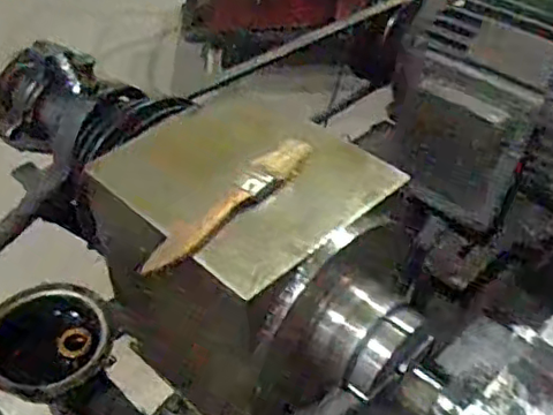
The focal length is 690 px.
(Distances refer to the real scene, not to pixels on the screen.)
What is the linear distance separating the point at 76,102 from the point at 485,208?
0.381m

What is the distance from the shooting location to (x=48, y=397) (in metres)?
0.669

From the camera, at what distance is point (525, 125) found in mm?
622

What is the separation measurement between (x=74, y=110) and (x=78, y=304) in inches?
8.63

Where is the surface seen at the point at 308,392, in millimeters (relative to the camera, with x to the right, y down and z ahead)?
(25, 149, 561)

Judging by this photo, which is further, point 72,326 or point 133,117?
point 72,326

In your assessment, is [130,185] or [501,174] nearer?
[130,185]

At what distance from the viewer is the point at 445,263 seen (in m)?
0.681

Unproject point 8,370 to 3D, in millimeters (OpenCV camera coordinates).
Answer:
(-264, 161, 667)

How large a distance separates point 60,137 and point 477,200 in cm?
37.8

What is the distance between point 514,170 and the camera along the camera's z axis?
63.8 cm

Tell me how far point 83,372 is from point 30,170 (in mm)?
207

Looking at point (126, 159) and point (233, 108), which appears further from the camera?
point (233, 108)

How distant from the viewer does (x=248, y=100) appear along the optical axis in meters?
0.607

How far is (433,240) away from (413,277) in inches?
1.58

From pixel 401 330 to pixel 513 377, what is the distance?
3.79 inches

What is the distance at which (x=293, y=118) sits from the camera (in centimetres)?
63.2

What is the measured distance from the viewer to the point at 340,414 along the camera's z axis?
56.2 cm

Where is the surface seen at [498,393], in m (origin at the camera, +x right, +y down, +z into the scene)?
(0.146, 0.123, 0.470)

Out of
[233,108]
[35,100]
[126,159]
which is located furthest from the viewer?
[35,100]

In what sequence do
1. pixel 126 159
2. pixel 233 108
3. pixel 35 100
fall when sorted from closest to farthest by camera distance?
pixel 126 159
pixel 233 108
pixel 35 100

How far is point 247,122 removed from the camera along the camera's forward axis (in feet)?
1.986

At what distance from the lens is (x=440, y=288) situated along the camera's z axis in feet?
2.266
